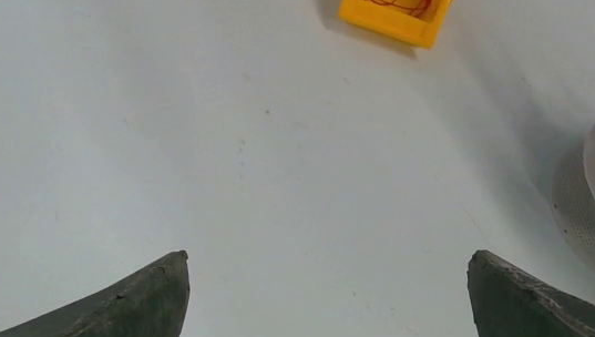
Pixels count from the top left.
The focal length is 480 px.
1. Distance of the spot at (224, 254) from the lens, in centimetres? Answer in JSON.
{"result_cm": 44.1}
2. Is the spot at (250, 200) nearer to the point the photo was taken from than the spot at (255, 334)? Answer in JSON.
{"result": false}
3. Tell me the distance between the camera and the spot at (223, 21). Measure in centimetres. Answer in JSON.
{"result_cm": 59.5}
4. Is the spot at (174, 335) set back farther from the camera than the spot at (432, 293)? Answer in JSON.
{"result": false}
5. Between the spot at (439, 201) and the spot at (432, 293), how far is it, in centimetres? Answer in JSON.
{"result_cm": 10.3}
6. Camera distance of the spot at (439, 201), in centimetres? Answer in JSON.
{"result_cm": 49.6}
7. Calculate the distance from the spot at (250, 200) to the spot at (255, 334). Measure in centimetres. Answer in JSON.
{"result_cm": 13.1}
